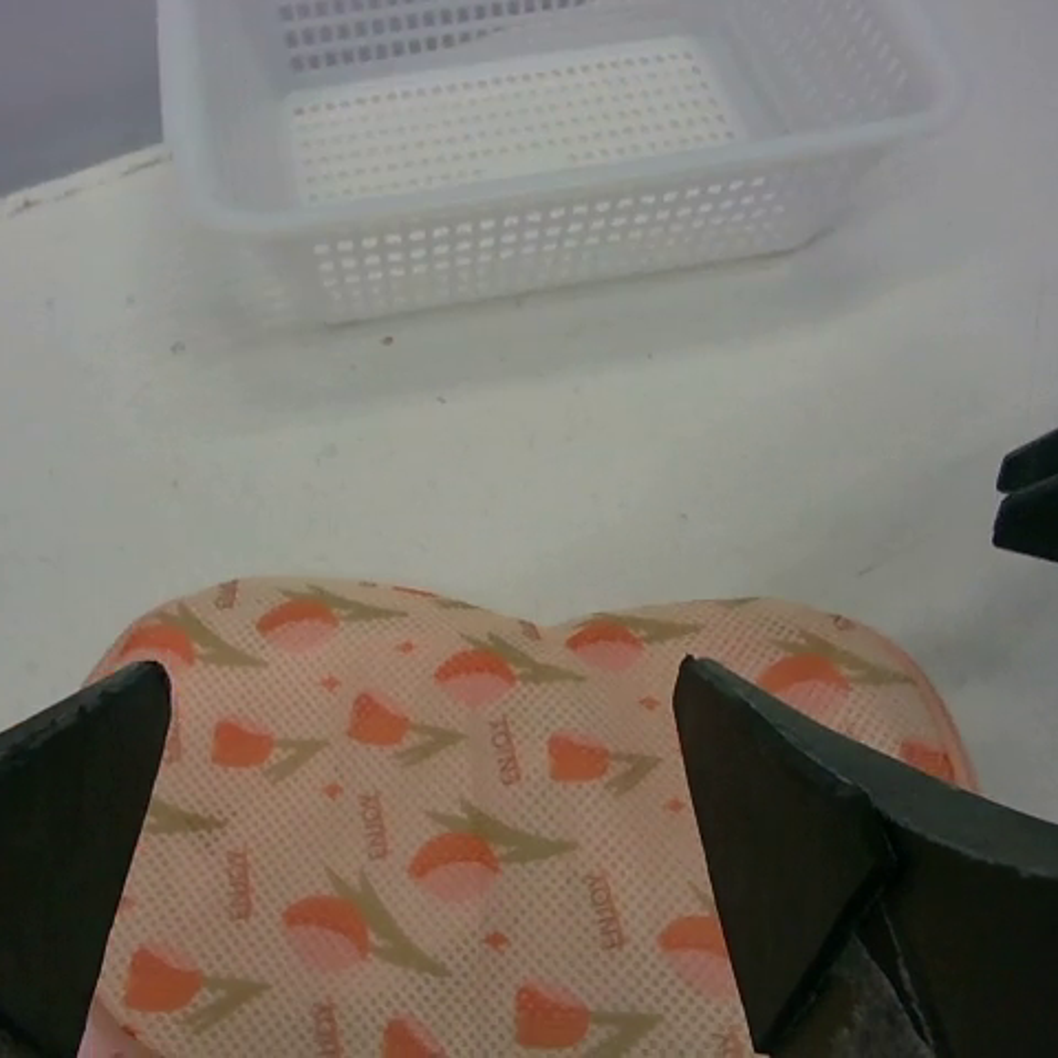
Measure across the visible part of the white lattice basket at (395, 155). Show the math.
Actual size ≈ 30.7 cm
Edges: (177, 160), (876, 160)
Apparent size = 876 - 177 = 699 px
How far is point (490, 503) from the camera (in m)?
0.395
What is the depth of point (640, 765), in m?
0.290
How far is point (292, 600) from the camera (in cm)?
33.0
